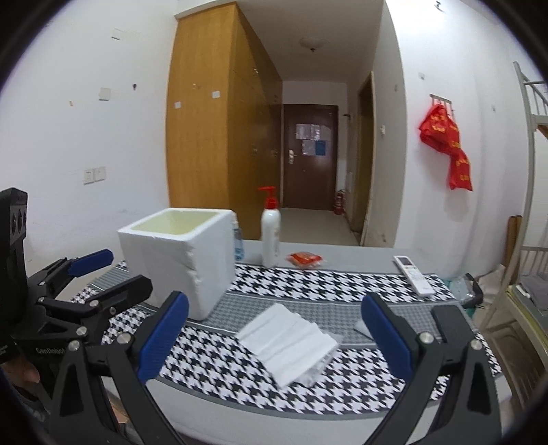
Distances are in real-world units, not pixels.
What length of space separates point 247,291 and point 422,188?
1364 millimetres

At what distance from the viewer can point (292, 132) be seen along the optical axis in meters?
3.590

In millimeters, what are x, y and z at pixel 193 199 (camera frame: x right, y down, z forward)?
(-670, -282, 1640)

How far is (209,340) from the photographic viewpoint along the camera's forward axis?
30.0 cm

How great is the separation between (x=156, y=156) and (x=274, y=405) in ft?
5.762

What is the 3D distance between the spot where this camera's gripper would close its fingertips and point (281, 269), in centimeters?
39.6

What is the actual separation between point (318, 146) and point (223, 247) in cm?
370.0

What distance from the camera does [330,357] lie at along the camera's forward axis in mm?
267

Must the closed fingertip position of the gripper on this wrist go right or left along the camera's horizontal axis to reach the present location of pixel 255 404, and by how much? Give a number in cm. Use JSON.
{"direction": "left", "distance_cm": 2.5}

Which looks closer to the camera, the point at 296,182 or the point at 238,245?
the point at 238,245

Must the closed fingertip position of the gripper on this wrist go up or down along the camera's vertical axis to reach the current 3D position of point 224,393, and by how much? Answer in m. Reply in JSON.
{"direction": "down", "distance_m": 0.173}

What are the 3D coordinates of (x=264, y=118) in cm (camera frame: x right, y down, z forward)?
(-12.9, -143.4, 236.6)

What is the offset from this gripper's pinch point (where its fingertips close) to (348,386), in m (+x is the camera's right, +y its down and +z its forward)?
(0.098, 0.171, 0.085)

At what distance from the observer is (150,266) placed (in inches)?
12.41

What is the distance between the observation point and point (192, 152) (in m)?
1.497

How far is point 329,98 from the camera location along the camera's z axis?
10.582ft

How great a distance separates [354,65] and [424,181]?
2411 millimetres

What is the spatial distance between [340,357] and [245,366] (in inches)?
5.59

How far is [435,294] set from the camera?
378 mm

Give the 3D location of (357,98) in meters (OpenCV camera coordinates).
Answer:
(1.183, -1.917, 2.381)

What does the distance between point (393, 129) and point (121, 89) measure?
2011 millimetres

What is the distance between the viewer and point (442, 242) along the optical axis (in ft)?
4.069

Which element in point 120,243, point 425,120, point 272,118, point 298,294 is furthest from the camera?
point 272,118

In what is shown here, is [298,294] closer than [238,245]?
Yes

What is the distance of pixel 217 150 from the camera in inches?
57.45

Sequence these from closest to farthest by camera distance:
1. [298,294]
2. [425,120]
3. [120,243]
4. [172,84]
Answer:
[120,243] → [298,294] → [425,120] → [172,84]

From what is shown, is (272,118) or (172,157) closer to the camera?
(172,157)
